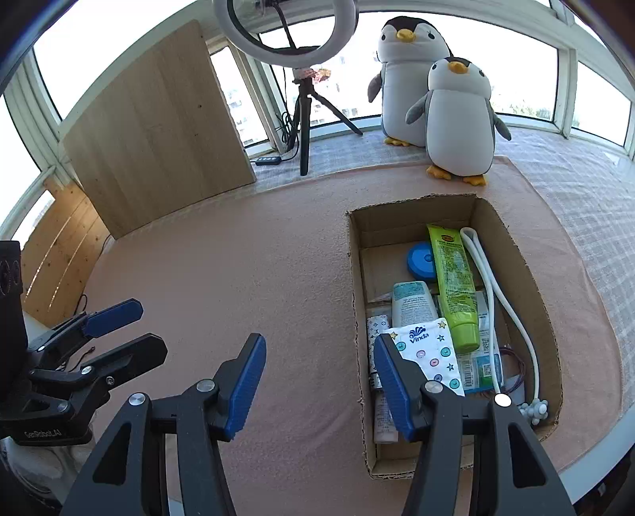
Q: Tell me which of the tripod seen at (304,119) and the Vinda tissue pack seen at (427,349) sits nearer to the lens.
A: The Vinda tissue pack.
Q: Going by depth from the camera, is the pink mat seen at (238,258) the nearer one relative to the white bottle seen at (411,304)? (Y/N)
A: N.
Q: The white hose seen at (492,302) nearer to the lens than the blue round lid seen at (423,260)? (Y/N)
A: Y.
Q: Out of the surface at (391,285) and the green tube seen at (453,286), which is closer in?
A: The green tube seen at (453,286).
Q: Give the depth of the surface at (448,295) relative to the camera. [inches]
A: 8.2 inches.
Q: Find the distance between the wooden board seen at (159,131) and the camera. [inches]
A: 15.0 inches.
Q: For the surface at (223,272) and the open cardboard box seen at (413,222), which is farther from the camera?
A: The surface at (223,272).
